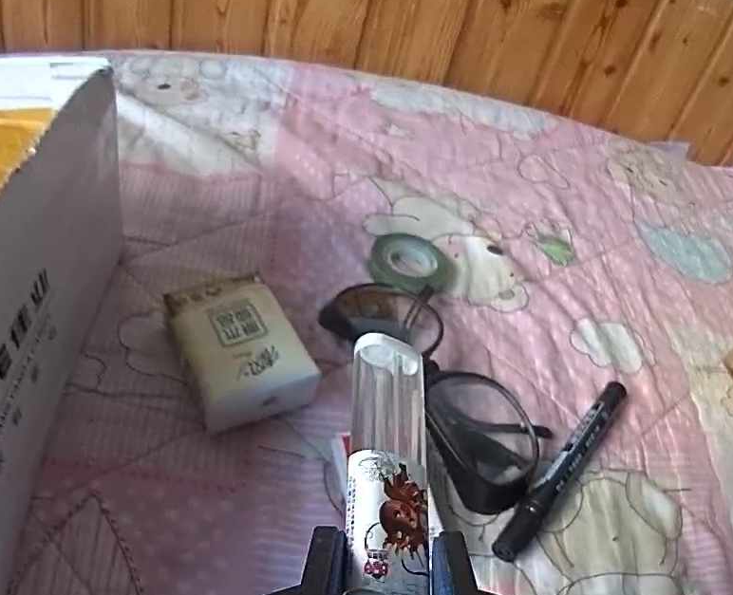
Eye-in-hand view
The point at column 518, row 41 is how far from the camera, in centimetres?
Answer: around 54 cm
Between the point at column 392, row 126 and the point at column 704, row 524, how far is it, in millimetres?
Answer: around 382 mm
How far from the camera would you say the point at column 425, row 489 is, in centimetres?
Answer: around 12 cm
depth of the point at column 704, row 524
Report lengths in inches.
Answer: around 11 in
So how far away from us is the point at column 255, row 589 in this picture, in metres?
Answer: around 0.21 m
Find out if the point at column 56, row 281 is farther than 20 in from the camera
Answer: no
